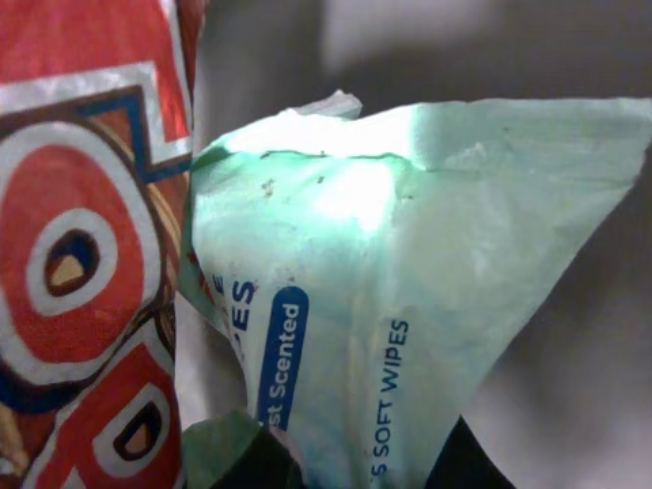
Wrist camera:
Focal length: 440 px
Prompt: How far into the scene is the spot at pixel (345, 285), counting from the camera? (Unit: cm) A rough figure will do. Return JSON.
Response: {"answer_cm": 7}

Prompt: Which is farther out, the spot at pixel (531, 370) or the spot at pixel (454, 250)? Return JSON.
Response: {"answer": "spot at pixel (531, 370)"}

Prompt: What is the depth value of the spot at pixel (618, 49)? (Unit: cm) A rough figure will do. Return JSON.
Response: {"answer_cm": 8}

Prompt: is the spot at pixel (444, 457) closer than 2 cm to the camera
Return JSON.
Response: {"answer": false}

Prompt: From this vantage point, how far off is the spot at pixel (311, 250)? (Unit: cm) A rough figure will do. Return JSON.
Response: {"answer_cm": 7}

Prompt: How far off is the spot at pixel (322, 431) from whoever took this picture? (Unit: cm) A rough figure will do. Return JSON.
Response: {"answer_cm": 7}

